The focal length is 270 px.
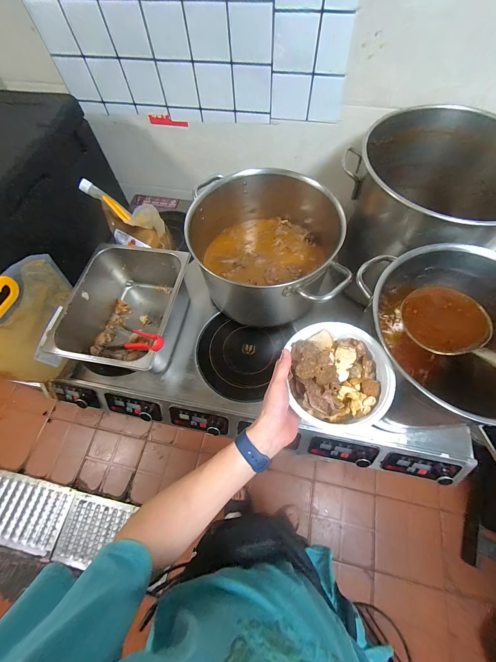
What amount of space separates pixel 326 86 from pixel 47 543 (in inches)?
81.36

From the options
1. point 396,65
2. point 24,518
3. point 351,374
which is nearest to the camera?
point 351,374

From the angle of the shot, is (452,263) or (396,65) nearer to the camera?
(452,263)

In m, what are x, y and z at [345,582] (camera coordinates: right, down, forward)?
(0.434, 1.122, 1.200)

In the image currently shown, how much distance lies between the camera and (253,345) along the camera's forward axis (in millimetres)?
757

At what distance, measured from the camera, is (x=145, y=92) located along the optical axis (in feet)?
2.523

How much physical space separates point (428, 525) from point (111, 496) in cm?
160.5

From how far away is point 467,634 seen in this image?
1.159m

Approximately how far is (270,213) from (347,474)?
1.290 metres

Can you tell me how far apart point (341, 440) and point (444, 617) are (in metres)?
1.356

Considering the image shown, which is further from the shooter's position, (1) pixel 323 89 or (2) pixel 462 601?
(2) pixel 462 601

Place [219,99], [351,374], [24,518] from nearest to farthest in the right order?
[351,374] < [219,99] < [24,518]

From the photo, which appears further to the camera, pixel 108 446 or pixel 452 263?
pixel 108 446

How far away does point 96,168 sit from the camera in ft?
2.880

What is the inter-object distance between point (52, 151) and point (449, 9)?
3.068 feet

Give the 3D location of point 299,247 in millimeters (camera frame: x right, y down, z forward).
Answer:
(149, -241, 781)

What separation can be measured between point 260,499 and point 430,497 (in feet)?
2.843

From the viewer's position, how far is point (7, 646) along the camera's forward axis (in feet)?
0.797

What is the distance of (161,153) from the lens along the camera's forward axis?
95.5cm

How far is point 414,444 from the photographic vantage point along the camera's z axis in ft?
2.048

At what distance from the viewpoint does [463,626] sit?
118.0 cm

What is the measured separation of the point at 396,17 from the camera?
547 millimetres

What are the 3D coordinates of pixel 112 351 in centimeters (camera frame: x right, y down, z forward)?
(-39.1, 5.9, 77.4)
